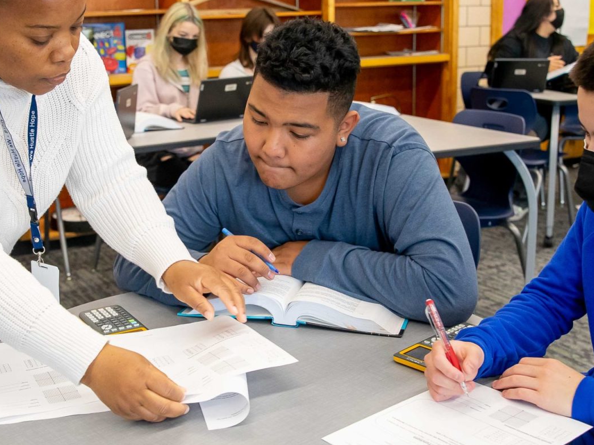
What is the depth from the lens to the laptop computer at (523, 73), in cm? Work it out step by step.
Opposite edges: (492, 72), (547, 75)
Actual span parallel to the image plane ≈ 31.6 cm
Span in the image = √((547 − 492)² + (75 − 72)²) = 55 px
Focal length ≈ 750 px
Depth = focal length × actual span / span in the image = 750 × 31.6 / 55 = 430.9 cm
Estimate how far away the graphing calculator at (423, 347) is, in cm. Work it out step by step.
Opposite edges: (393, 360), (472, 325)
Actual span parallel to the image plane ≈ 12.8 cm
Span in the image = √((472 − 393)² + (360 − 325)²) = 86 px
Depth = focal length × actual span / span in the image = 750 × 12.8 / 86 = 111.6 cm
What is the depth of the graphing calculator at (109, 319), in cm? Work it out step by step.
Opposite edges: (79, 314), (147, 329)
Actual span parallel to the image plane ≈ 11.7 cm
Span in the image = √((147 − 79)² + (329 − 314)²) = 70 px
Depth = focal length × actual span / span in the image = 750 × 11.7 / 70 = 125.4 cm
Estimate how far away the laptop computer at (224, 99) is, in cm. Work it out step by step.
Opposite edges: (198, 99), (247, 99)
Actual span parallel to the image plane ≈ 21.9 cm
Span in the image = 247 − 198 = 49 px
Depth = focal length × actual span / span in the image = 750 × 21.9 / 49 = 335.2 cm
